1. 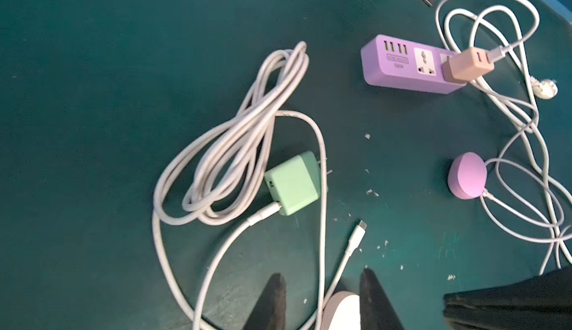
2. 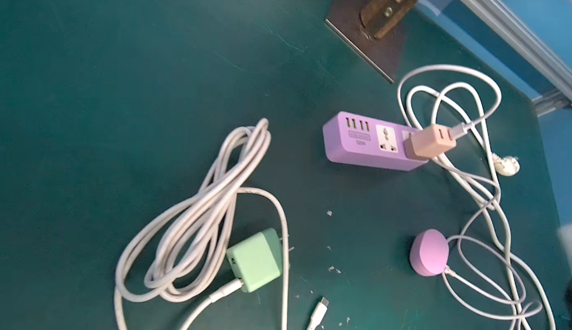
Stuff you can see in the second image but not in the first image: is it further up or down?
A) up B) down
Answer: A
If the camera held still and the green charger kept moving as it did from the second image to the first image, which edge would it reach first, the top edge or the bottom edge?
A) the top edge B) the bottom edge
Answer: A
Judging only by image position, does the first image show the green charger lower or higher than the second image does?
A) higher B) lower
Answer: A
